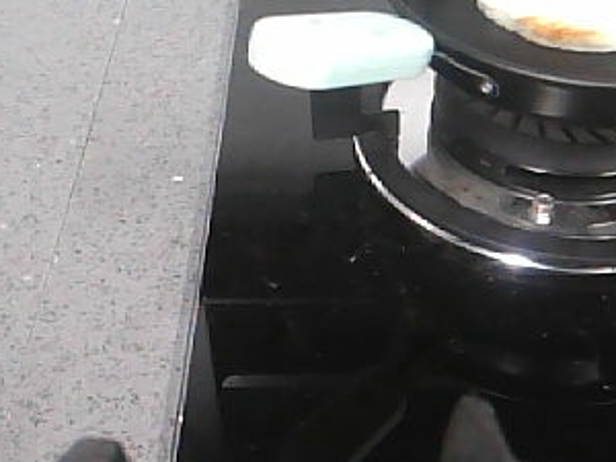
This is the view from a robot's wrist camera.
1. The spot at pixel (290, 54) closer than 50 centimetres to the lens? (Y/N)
Y
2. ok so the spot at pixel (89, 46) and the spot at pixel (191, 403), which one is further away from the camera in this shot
The spot at pixel (89, 46)
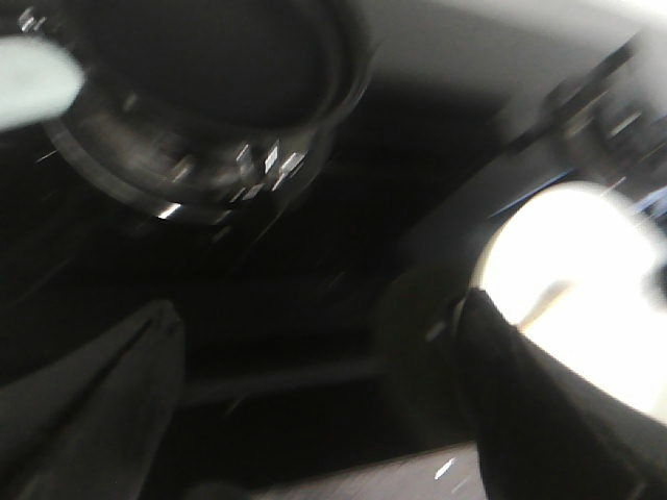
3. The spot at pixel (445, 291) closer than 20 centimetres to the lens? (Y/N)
N
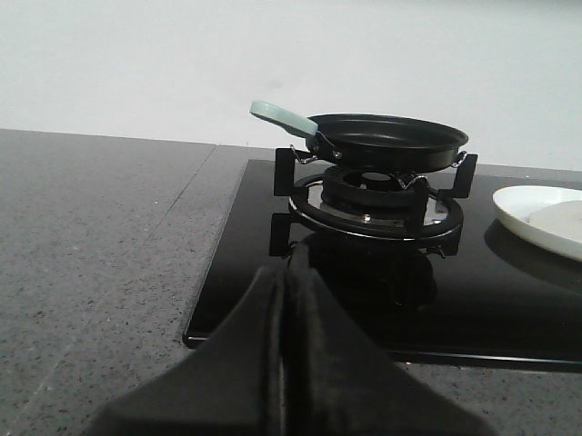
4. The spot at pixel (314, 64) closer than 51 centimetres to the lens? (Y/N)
N
